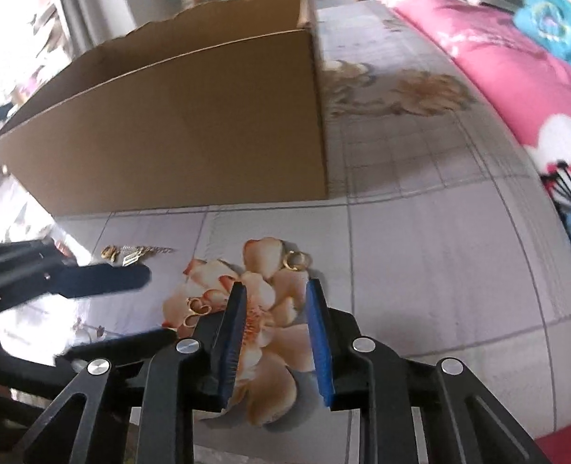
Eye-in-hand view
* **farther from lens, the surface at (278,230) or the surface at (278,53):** The surface at (278,230).
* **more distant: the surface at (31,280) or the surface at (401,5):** The surface at (401,5).
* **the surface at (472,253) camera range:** 13.6 centimeters.
